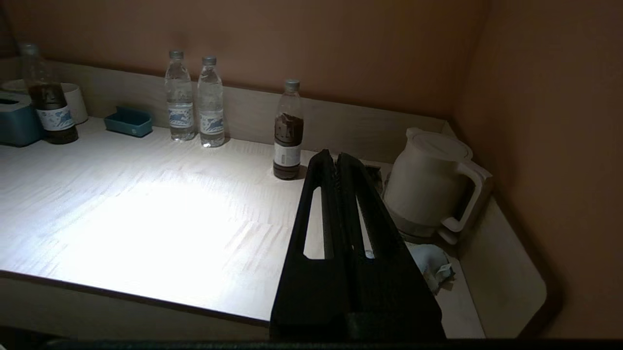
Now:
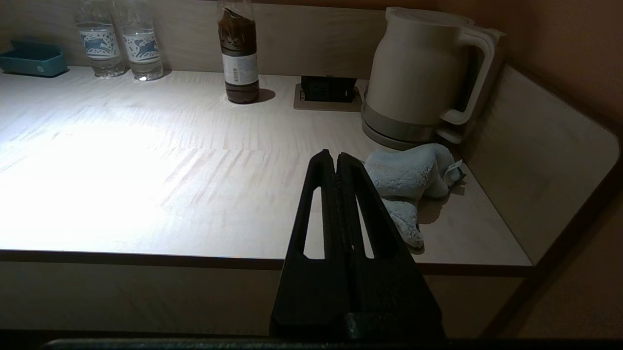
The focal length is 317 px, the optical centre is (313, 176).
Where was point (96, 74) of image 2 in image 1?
[172, 136]
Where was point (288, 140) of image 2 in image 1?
[318, 220]
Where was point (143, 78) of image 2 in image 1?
[208, 144]
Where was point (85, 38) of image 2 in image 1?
[171, 112]
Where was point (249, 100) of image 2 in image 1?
[291, 177]
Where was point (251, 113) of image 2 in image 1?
[291, 190]
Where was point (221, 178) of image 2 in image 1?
[265, 250]
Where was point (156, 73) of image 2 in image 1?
[218, 139]
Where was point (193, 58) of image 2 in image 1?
[249, 131]
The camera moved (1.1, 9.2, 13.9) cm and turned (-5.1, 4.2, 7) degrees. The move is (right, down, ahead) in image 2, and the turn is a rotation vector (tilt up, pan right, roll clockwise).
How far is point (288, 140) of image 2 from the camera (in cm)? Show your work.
Same point in image 1: (318, 220)
Lens distortion: small
Without the rotation = (318, 220) rotated by (5.1, -4.2, -7) degrees = (298, 192)
Disparity in y = 192 - 140 = 52 px
Pixels from centre = 192 - 176 = 16 px
Depth = (focal length * move down - pixels from centre * move ahead) / disparity = (317 * 9.2 - 16 * 13.9) / 52 = (2916.4 - 222.4) / 52 = 2694 / 52 = 51.8 cm
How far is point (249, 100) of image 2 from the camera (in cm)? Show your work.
Same point in image 1: (291, 177)
Lens distortion: small
Without the rotation = (291, 177) rotated by (5.1, -4.2, -7) degrees = (266, 153)
Disparity in y = 153 - 100 = 53 px
Pixels from centre = 153 - 176 = -23 px
Depth = (focal length * move down - pixels from centre * move ahead) / disparity = (317 * 9.2 - (-23) * 13.9) / 53 = (2916.4 - (-319.7)) / 53 = 3236.1 / 53 = 61.1 cm
